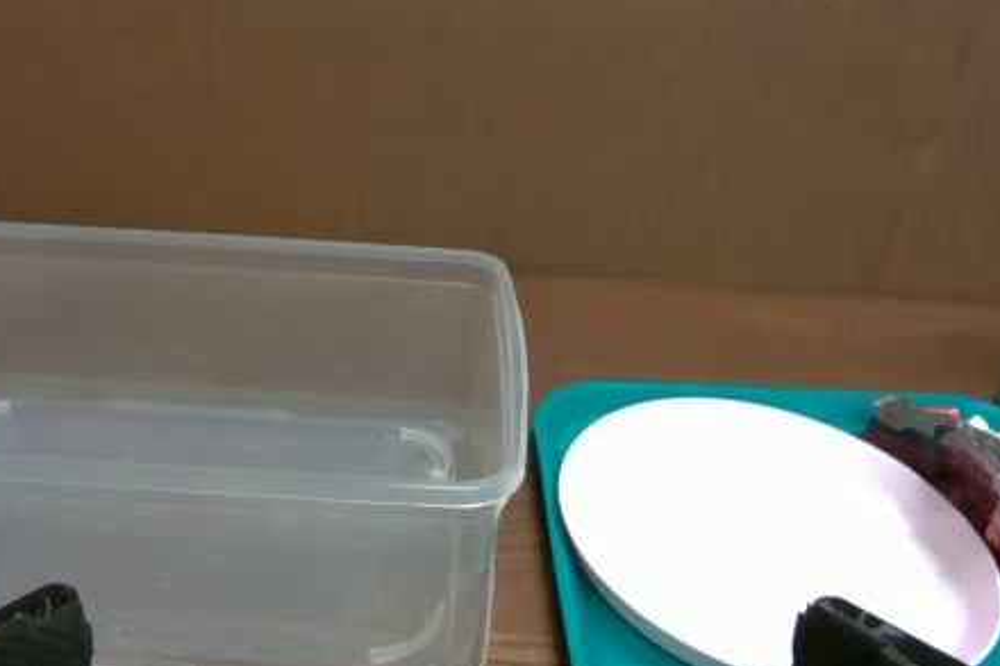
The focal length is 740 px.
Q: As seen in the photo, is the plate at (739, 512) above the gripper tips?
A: yes
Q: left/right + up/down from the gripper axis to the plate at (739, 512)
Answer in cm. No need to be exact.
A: 14 cm to the right, then 15 cm down
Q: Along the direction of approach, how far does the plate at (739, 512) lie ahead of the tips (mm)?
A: 220 mm
